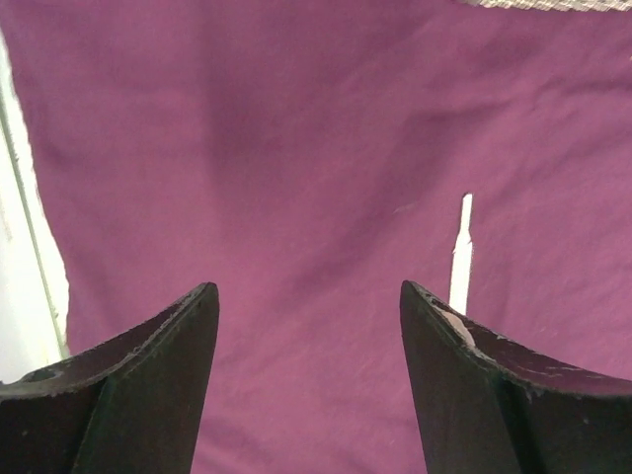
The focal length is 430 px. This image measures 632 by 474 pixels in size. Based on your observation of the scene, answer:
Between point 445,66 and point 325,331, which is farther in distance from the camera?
point 325,331

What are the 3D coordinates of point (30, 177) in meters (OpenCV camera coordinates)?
(-0.168, -0.035, 0.247)

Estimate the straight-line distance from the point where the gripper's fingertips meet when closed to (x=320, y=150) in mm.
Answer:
106

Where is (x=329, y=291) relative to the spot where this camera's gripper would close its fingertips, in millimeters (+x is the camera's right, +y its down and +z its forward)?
(11, 14, 111)

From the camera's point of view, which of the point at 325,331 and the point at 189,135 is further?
the point at 325,331

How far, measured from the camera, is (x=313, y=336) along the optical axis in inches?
10.65

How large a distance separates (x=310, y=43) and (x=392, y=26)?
0.138ft

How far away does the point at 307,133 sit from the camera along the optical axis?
0.751 feet

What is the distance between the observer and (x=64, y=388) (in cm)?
6.2

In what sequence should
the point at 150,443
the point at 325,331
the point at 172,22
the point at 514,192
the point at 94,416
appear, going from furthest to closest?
the point at 325,331
the point at 514,192
the point at 172,22
the point at 150,443
the point at 94,416

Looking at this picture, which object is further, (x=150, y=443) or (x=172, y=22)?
(x=172, y=22)

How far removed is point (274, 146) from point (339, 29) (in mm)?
67

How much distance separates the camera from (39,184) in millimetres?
230

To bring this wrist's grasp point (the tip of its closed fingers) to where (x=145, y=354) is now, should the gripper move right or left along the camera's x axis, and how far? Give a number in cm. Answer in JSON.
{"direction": "left", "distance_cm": 3.1}

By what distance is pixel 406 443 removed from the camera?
0.303 m

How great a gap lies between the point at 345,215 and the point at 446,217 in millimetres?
60

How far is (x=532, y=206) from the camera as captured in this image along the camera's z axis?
9.80 inches

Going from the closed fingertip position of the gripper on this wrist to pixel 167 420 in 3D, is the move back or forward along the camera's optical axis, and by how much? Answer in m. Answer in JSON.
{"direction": "back", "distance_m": 0.054}

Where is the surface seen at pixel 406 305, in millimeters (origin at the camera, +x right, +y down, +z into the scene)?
(29, 22, 136)

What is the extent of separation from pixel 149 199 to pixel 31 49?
0.092 m

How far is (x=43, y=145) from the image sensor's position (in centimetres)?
22.4

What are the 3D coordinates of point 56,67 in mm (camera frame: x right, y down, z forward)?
(-131, -85, 213)

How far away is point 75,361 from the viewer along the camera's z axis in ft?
0.269

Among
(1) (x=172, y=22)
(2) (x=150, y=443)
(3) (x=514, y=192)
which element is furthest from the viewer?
(3) (x=514, y=192)

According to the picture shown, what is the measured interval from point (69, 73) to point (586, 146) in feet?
0.915

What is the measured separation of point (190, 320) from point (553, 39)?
0.226 m

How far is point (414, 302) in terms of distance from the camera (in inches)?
4.95
